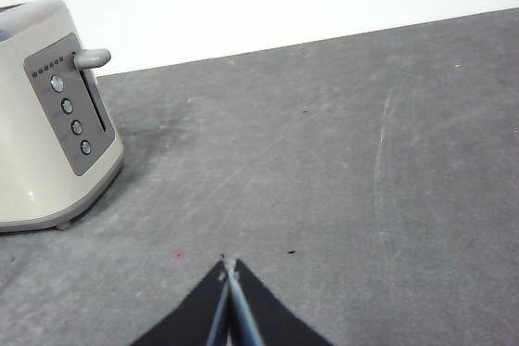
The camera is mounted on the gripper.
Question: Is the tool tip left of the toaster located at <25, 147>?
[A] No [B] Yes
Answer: A

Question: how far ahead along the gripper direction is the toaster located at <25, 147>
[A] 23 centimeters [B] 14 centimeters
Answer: A

